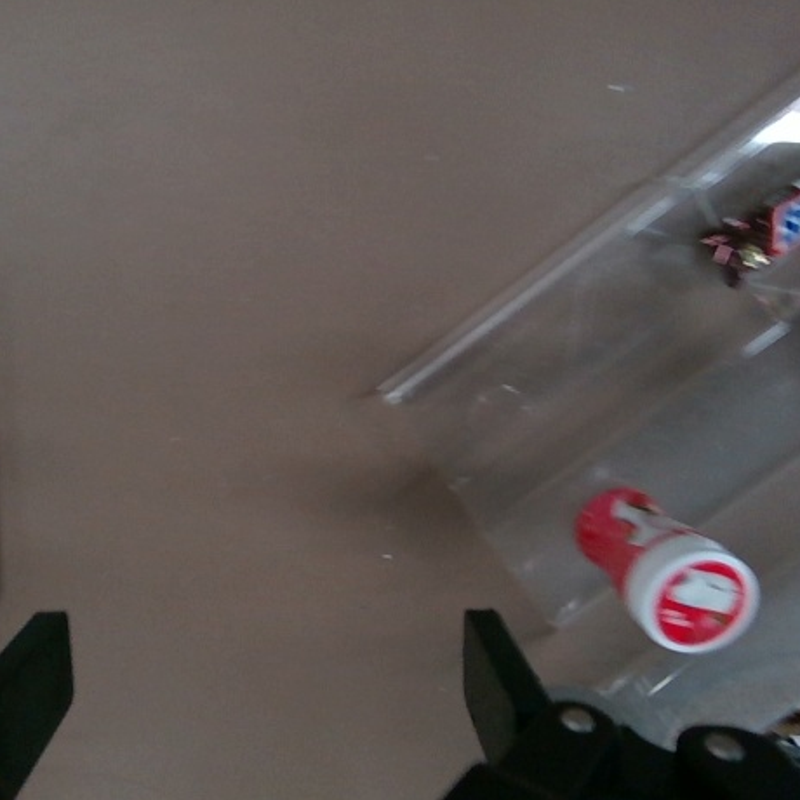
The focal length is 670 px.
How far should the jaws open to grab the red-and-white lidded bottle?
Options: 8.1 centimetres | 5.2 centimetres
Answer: 5.2 centimetres
